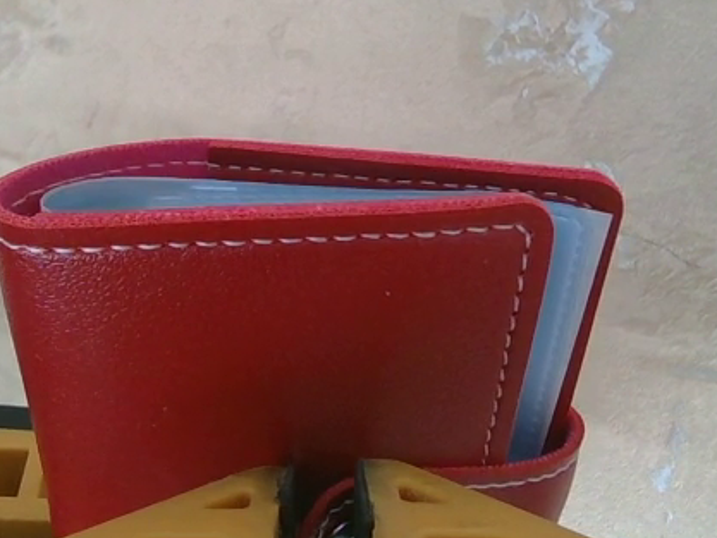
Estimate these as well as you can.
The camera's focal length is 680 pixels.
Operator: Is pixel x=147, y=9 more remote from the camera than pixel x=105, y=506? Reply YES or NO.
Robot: YES
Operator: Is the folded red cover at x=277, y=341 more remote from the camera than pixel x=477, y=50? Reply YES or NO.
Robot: NO
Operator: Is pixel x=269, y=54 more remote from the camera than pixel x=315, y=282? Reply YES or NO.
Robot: YES
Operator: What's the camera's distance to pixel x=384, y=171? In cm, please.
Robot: 9.1 centimeters
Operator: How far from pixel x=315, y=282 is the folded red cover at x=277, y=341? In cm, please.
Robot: 0.9 centimeters
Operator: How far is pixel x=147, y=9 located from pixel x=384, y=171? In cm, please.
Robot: 26.9 centimeters
